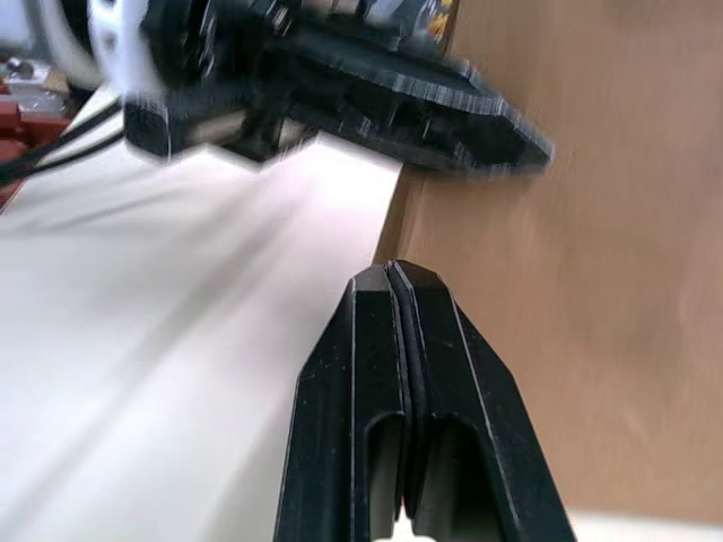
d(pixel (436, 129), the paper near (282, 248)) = 18.2 centimeters
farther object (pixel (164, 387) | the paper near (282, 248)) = the paper near (282, 248)
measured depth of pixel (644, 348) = 11.4 centimeters
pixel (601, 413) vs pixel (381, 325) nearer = pixel (381, 325)
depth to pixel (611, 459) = 12.2 centimeters
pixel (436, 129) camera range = 11.2 centimeters
